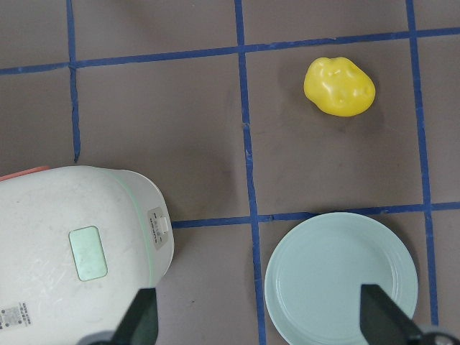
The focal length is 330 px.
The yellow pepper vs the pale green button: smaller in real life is the pale green button.
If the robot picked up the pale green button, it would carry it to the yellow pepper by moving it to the right in the frame.
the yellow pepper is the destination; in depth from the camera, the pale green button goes farther
